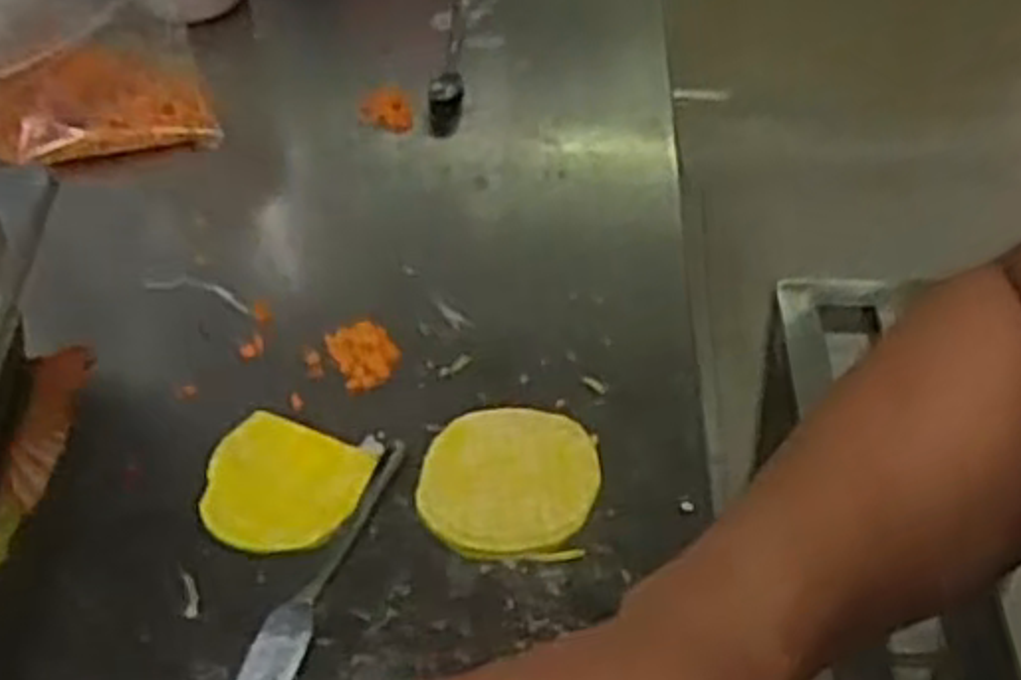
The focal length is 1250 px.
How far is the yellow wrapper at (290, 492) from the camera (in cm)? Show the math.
Edge pixels: (207, 464), (356, 506)
Real span ~ 6.2 cm
Span in pixels = sqrt((356 - 207)**2 + (506 - 464)**2) = 155 px
Distance = focal length * real span / span in pixels = 1250 * 6.2 / 155 = 50.0 cm
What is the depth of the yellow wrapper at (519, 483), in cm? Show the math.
Edge pixels: (416, 484), (602, 484)
Real span ~ 7.5 cm
Span in pixels = 602 - 416 = 186 px
Distance = focal length * real span / span in pixels = 1250 * 7.5 / 186 = 50.4 cm
